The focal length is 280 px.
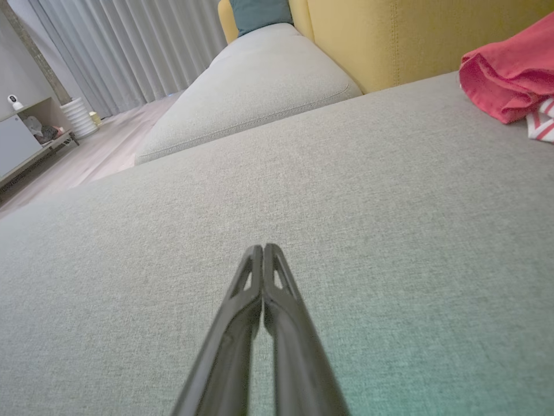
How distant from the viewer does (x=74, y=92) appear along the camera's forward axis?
3330 mm

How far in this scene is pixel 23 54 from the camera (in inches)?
106.82

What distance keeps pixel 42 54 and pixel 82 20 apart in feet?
1.94

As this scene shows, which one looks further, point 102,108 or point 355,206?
point 102,108

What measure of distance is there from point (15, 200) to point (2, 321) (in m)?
2.42

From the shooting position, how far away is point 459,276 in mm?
151

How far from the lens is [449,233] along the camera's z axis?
0.563 feet

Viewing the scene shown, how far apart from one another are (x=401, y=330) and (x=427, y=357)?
0.051ft

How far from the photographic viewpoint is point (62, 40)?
3.20 meters

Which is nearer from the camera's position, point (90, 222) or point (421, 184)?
point (421, 184)

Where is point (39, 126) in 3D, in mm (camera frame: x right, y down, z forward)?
(-2280, -786, 2618)

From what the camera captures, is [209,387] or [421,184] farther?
[421,184]

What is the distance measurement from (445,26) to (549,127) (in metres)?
0.36

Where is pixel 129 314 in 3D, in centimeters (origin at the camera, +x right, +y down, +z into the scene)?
(-10.4, 7.4, 18.8)

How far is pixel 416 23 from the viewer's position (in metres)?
0.48

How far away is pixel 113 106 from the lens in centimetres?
367.5

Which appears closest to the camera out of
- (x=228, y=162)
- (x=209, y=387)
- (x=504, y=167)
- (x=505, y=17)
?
(x=209, y=387)

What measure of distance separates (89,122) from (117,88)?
712 millimetres

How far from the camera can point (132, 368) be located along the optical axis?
159 mm

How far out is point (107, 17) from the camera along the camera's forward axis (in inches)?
123.40

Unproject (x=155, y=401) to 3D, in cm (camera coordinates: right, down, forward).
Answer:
(-6.6, 10.5, 14.2)

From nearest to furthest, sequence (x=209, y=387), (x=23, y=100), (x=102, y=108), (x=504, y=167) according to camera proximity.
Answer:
(x=209, y=387) → (x=504, y=167) → (x=23, y=100) → (x=102, y=108)

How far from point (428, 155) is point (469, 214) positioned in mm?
70
